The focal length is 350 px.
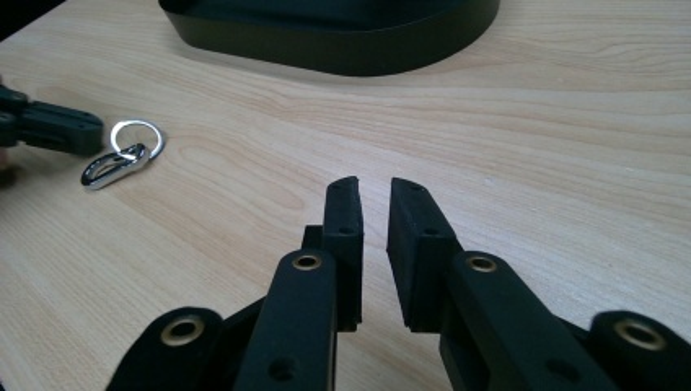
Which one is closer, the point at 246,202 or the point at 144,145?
the point at 246,202

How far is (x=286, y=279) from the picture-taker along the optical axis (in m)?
0.07

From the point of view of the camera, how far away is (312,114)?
0.21 m

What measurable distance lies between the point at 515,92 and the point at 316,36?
11.7 cm

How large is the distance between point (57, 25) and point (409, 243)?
1.784ft

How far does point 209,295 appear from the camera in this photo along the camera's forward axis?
0.16 meters

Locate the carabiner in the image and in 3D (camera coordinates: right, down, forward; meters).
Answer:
[114,165], at (-0.149, -0.020, 0.229)

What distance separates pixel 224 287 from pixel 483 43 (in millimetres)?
202

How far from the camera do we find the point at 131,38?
0.35 m

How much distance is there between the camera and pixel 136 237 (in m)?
0.19

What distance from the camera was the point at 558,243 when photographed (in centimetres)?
13.4

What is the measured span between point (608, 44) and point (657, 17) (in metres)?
0.03

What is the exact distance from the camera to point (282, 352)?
5.1 centimetres

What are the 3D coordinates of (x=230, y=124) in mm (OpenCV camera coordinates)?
(-73, -46, 226)

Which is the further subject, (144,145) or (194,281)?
(144,145)

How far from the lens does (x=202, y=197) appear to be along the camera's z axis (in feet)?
0.64

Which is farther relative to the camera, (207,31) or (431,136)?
(207,31)

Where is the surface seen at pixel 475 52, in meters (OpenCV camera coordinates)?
(0.079, -0.087, 0.212)
